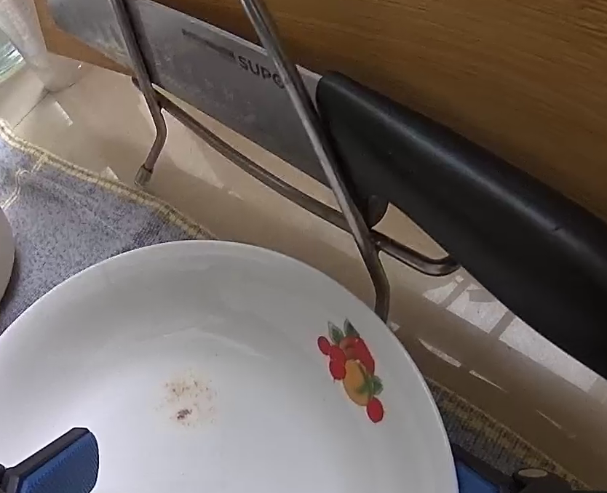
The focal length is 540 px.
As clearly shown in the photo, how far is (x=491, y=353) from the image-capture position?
163 millimetres

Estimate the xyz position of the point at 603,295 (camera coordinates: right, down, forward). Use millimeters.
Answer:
(57, 8, 92)

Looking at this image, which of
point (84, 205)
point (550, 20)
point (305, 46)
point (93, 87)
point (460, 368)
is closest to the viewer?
point (550, 20)

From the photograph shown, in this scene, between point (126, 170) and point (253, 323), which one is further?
point (126, 170)

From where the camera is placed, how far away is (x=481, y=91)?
0.110 m

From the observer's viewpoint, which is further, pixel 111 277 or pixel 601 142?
pixel 111 277

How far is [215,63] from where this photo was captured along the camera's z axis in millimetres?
149

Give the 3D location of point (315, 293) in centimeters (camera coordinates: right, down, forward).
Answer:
(0.3, 1.3, 15.7)

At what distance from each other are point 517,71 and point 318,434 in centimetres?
11.3

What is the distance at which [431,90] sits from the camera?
11.8 cm

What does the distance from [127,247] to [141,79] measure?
0.073m

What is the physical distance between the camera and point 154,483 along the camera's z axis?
161mm

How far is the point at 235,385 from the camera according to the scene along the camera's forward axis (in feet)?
0.559

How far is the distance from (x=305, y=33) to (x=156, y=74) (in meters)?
0.078

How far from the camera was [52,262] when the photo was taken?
9.35 inches

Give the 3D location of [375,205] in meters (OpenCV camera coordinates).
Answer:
(0.019, -0.011, 0.144)

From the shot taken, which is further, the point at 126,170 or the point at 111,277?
the point at 126,170

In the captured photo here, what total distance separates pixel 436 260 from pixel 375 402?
0.137 feet

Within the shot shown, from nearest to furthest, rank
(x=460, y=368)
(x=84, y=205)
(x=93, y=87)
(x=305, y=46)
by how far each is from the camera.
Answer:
1. (x=305, y=46)
2. (x=460, y=368)
3. (x=84, y=205)
4. (x=93, y=87)

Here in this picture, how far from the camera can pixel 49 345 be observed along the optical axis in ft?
0.587

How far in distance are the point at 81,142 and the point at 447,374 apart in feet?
0.762

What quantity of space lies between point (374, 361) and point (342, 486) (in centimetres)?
3.8

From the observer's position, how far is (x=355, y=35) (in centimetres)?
12.4
